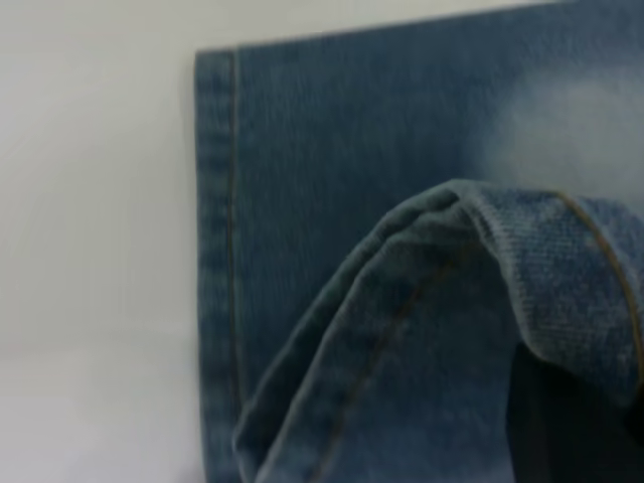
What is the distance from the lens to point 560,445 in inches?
3.51

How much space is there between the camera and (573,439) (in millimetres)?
90

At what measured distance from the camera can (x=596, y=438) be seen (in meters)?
0.091

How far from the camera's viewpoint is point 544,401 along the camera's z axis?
0.334 feet

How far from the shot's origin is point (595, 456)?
8.5 cm

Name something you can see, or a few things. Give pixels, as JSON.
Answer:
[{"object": "lifted hem", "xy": [423, 332]}]

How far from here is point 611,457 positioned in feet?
0.280
